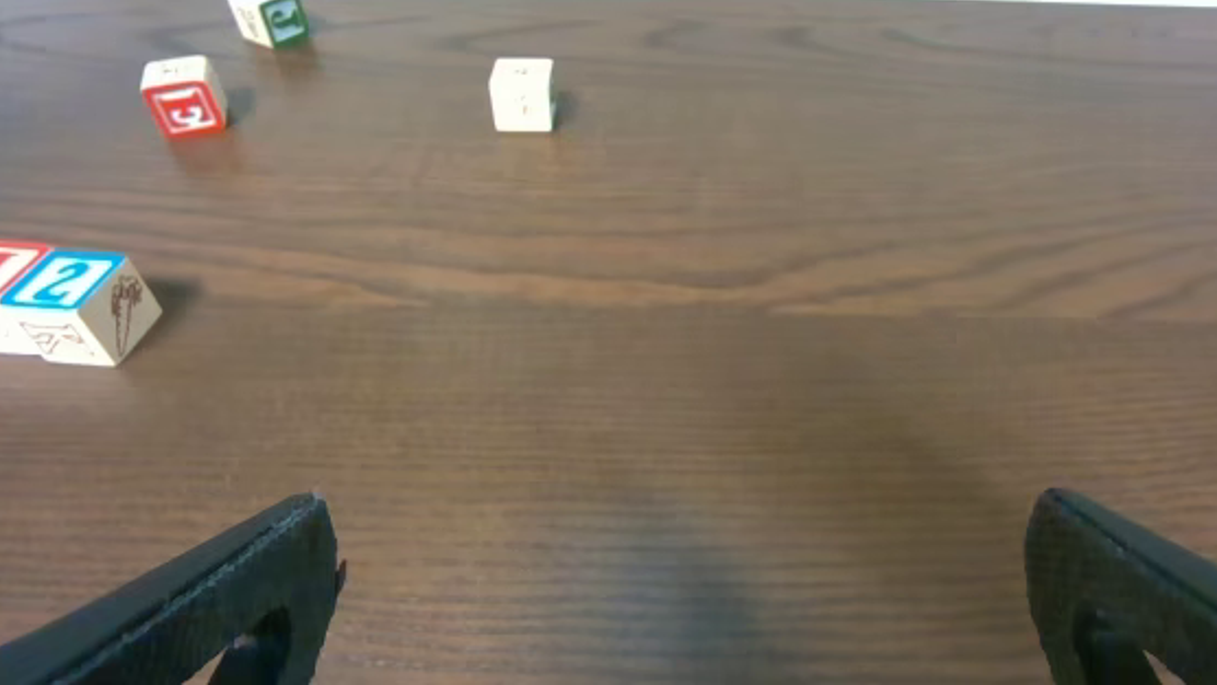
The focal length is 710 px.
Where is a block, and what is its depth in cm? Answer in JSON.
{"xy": [79, 303], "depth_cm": 24.6}
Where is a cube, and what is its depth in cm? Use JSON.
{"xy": [265, 3], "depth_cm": 44.4}
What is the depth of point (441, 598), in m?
0.205
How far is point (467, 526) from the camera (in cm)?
22.1
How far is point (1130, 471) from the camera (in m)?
0.242
